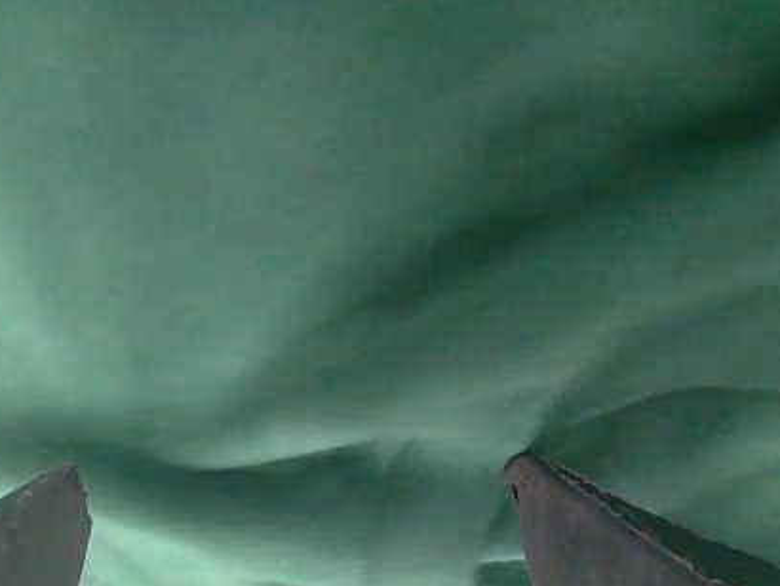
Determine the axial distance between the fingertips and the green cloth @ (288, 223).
Approximately 0.8 inches.
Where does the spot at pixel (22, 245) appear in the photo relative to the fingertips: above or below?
Above.
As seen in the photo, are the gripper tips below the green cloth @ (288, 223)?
Yes.
